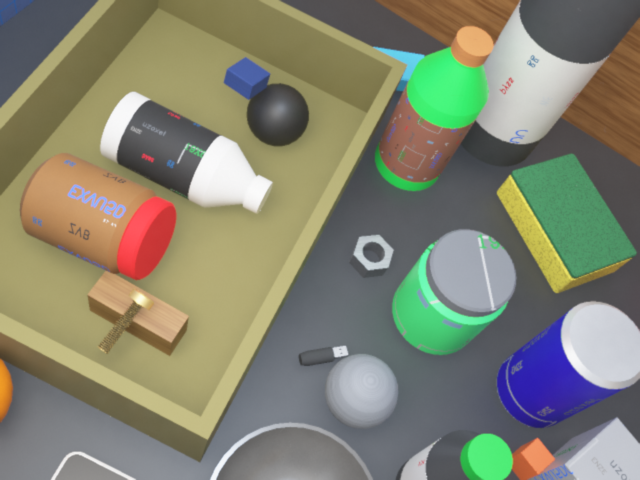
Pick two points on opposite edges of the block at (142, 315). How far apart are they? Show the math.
Actual span ≈ 7.7 cm
Endpoints: (93, 287), (181, 337)
Apparent span = sqrt((181 - 93)^2 + (337 - 287)^2) = 101 px
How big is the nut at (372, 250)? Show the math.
Actual span ≈ 4.0 cm
Endpoints: (364, 277), (378, 235)
Apparent span = sqrt((378 - 364)^2 + (277 - 235)^2) = 44 px
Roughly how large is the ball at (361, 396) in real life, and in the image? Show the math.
Actual span ≈ 5.5 cm
Endpoints: (361, 354), (361, 428)
Apparent span = 428 - 354 = 74 px
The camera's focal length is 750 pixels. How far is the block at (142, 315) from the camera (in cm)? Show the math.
Distance = focal length * actual span / apparent span = 750 * 7.7 / 101 = 57.2 cm
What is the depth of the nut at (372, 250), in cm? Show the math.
Distance = focal length * actual span / apparent span = 750 * 4.0 / 44 = 68.2 cm
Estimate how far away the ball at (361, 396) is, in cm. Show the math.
Distance = focal length * actual span / apparent span = 750 * 5.5 / 74 = 55.7 cm
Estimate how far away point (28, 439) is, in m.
0.542
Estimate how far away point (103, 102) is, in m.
0.684
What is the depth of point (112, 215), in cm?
54.0
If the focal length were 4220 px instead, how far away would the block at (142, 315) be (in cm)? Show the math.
Distance = focal length * actual span / apparent span = 4220 * 7.7 / 101 = 321.7 cm
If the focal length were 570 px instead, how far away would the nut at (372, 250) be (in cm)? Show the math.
Distance = focal length * actual span / apparent span = 570 * 4.0 / 44 = 51.8 cm
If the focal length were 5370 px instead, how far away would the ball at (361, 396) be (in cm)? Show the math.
Distance = focal length * actual span / apparent span = 5370 * 5.5 / 74 = 399.1 cm
